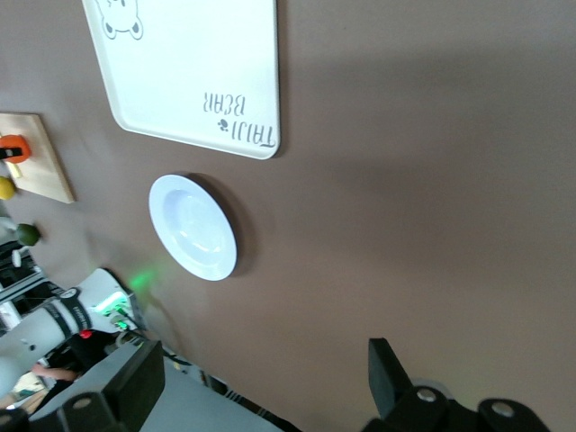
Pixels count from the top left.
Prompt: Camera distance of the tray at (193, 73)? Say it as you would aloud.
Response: Fifty-two centimetres

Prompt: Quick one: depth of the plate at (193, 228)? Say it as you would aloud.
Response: Sixty-eight centimetres

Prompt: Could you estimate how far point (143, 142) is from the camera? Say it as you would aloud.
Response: Sixty-seven centimetres

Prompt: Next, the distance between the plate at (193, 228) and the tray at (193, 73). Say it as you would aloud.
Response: Twenty-nine centimetres

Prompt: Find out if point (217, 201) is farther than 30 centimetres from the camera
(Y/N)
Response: Y

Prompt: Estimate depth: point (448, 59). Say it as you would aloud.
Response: Thirty-four centimetres

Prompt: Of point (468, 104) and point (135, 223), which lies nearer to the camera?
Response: Point (468, 104)

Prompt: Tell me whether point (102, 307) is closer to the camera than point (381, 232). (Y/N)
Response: N

